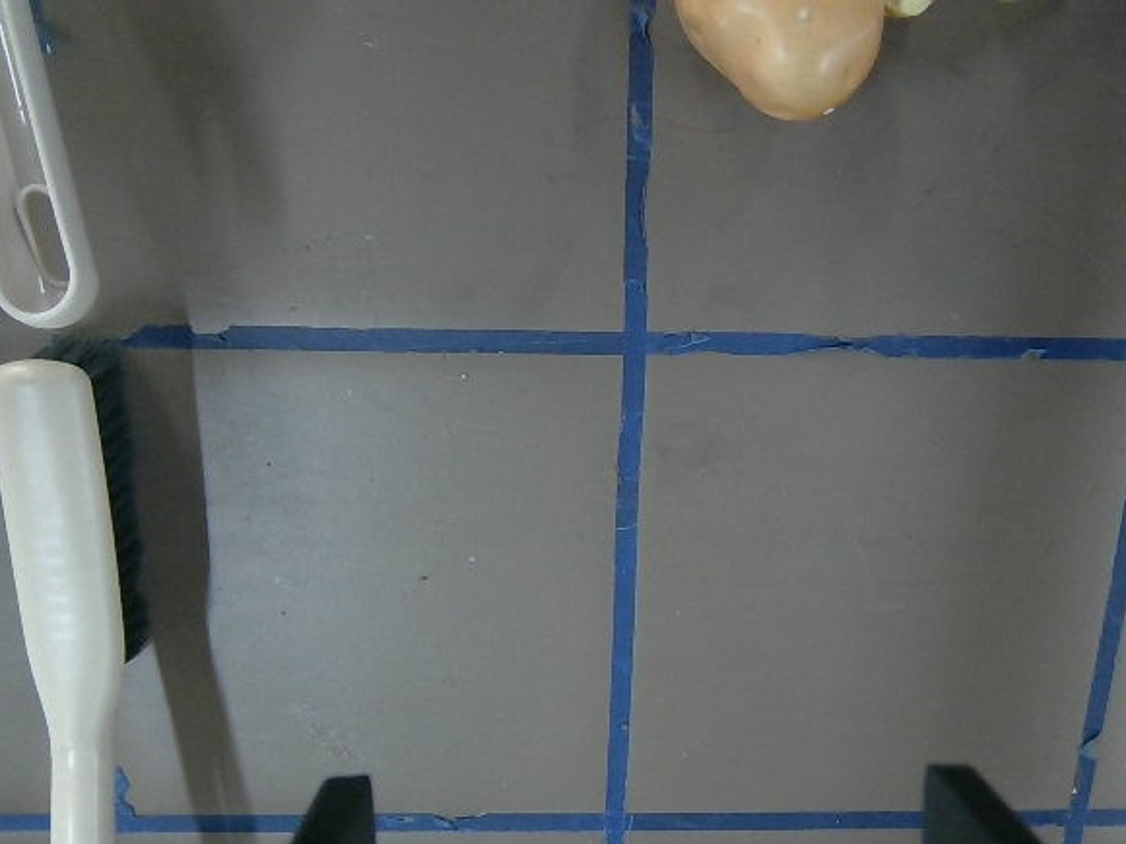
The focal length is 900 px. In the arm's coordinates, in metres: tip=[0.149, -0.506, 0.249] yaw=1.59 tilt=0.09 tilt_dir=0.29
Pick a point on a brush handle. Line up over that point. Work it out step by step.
Brush handle: at (41, 408)
Going straight down, the gripper lands at: (588, 491)
Offset right in the image ≈ -0.212 m
Offset up in the image ≈ 0.049 m
Image right, in the arm's axes = (cos(yaw), sin(yaw)) = (cos(1.59), sin(1.59)) = (-0.019, 1.000)
Image up, in the arm's axes = (-sin(yaw), cos(yaw)) = (-1.000, -0.019)
Move = offset right × image right + offset up × image up = -0.212 × (-0.019, 1.000) + 0.049 × (-1.000, -0.019) = (-0.045, -0.213) m
Goal = tip + move = (0.149, -0.506) + (-0.045, -0.213) = (0.104, -0.719) m
Distance to move = √((-0.045)² + (-0.213)²) = 0.218 m
Lined up before moving (within 0.02 m)? 0.218 ≥ 0.02, so no
